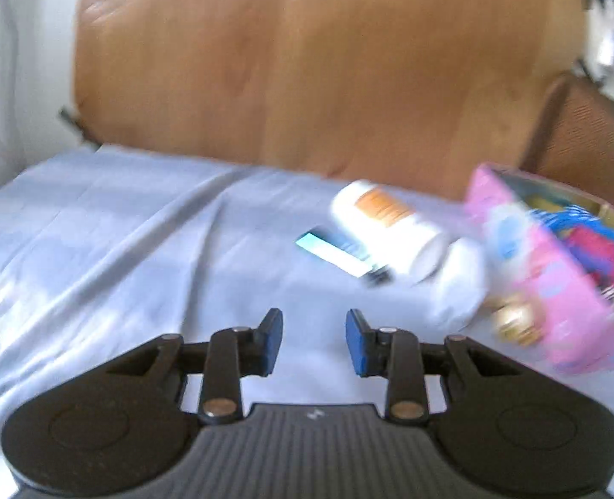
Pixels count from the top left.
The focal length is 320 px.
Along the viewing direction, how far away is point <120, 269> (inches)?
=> I'd say 8.4 in.
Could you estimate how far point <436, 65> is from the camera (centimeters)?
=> I'd say 32.5 cm.
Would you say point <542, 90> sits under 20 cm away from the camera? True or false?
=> False
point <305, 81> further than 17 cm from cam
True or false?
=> True
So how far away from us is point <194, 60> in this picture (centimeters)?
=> Estimated at 32.8 cm.
